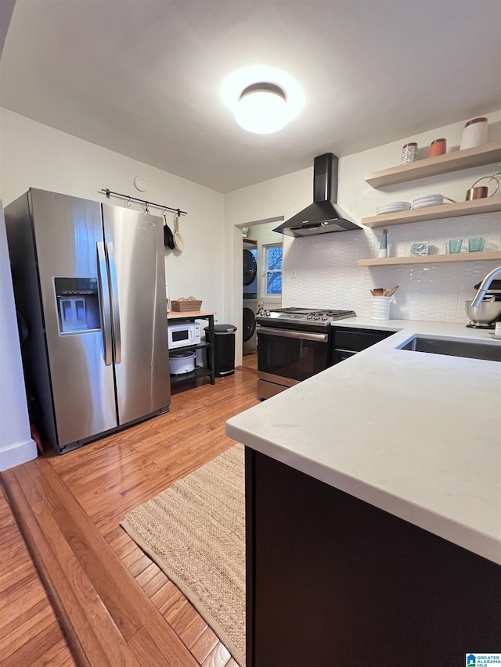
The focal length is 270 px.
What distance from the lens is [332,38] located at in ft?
4.71

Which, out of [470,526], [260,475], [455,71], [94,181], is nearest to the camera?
[470,526]

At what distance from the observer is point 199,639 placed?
0.94 m

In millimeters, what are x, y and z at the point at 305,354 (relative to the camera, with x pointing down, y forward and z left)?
(192, 2469, -502)

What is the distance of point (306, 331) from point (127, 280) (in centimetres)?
156

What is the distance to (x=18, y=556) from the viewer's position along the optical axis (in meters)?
1.23

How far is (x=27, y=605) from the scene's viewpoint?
41.1 inches

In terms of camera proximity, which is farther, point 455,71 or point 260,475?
point 455,71

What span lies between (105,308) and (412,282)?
8.66ft

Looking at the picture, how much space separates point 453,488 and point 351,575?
26 cm

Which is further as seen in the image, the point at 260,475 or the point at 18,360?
the point at 18,360

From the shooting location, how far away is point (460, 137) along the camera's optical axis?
2133 millimetres

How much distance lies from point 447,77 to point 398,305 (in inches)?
63.7

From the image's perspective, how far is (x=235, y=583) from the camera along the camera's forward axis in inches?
44.0

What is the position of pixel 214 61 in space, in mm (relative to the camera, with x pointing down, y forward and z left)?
(-1576, 1570, 206)

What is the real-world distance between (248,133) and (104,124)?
46.7 inches

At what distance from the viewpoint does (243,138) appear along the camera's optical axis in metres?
2.38

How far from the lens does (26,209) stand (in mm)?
1755

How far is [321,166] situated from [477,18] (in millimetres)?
1450

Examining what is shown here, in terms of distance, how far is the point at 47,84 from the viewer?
5.88 feet

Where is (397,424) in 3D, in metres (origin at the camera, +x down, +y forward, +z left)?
(0.19, 0.56, -0.30)

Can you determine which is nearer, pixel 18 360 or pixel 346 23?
pixel 346 23

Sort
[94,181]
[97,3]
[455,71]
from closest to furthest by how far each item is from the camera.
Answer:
1. [97,3]
2. [455,71]
3. [94,181]
